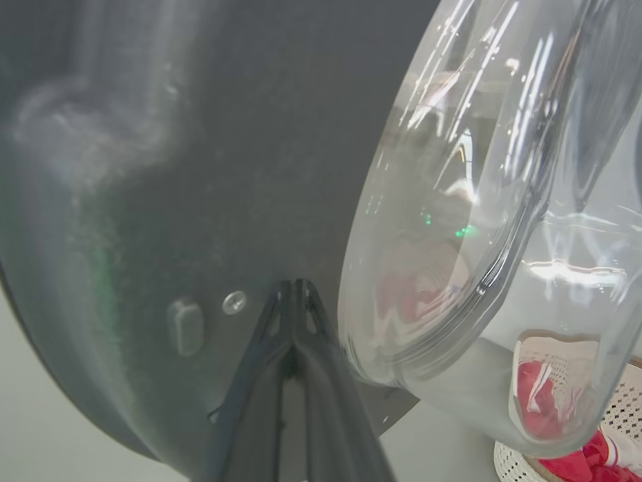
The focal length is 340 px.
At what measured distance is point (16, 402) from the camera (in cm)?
50.0

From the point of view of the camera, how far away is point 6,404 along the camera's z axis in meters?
0.49

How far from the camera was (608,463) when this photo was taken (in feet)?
1.38

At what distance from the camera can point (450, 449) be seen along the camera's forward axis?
20.10 inches

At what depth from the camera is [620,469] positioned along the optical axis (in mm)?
420

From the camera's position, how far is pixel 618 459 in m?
0.43

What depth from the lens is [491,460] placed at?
1.633 feet

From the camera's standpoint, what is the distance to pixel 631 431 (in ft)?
1.66

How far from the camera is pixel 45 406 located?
518 millimetres
